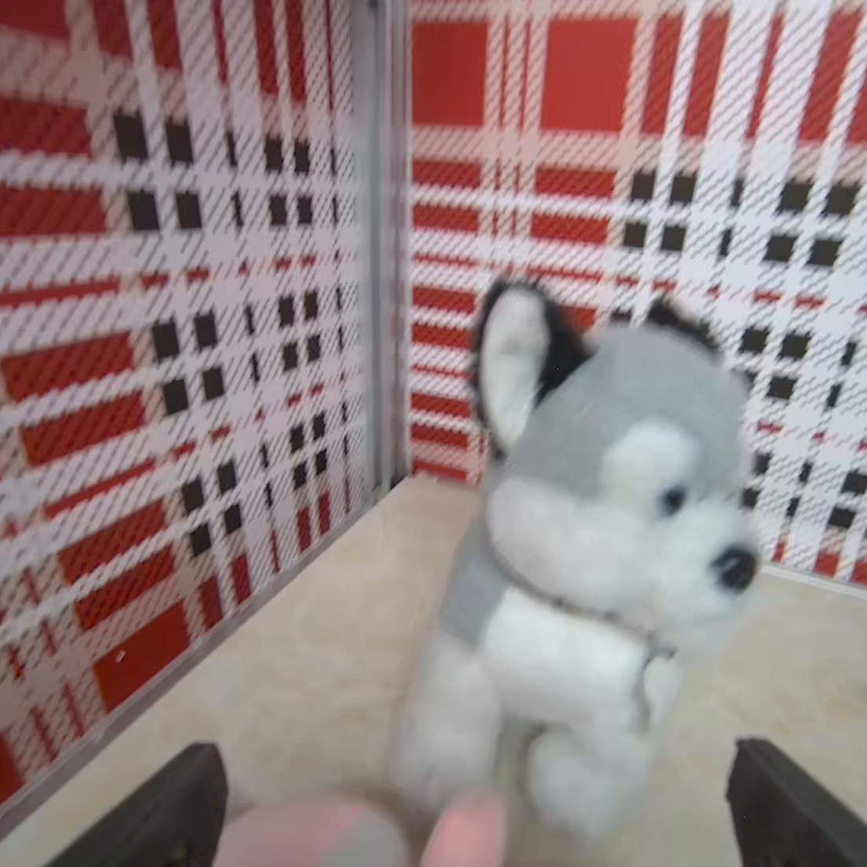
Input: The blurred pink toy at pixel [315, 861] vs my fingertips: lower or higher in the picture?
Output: Lower
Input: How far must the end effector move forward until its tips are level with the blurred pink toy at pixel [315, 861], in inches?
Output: 1.3 in
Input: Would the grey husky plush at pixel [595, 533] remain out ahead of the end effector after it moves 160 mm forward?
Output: Nope
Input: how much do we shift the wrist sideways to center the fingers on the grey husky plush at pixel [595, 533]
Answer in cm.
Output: 4.0 cm right
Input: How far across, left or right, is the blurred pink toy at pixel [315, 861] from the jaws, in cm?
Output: 4.9 cm left
